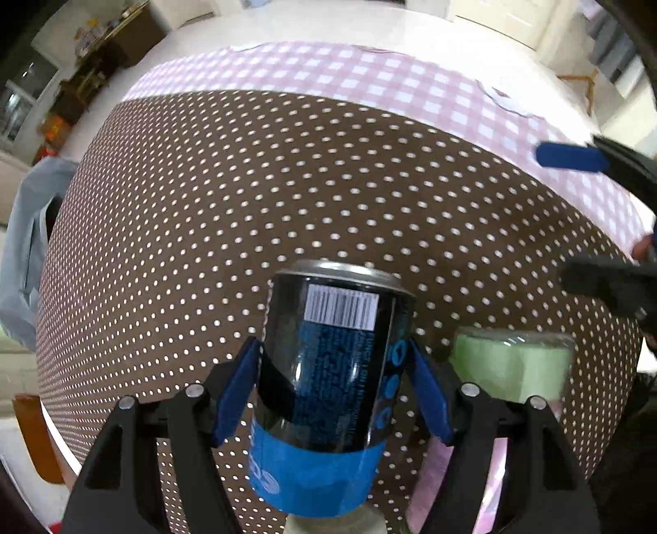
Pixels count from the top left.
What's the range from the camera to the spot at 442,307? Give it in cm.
13.4 cm or so.

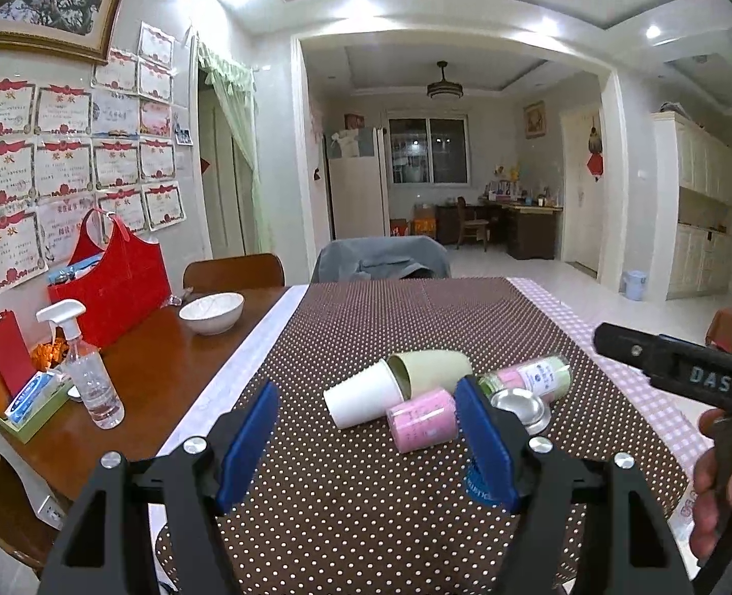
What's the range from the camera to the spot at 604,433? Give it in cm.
29.0 cm or so.

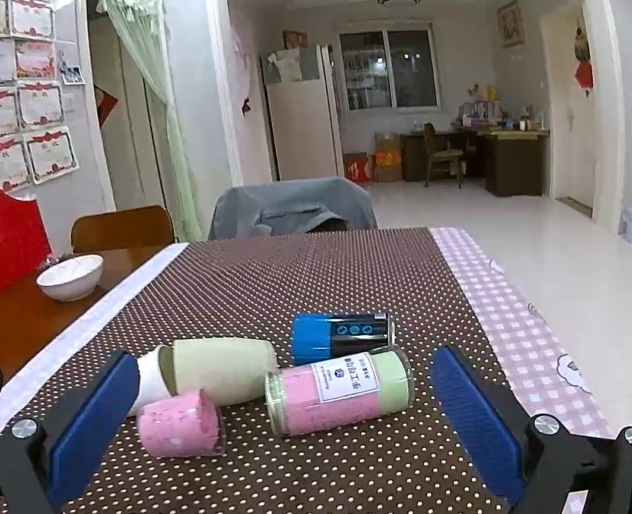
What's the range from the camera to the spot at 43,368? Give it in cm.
42.5 cm or so.

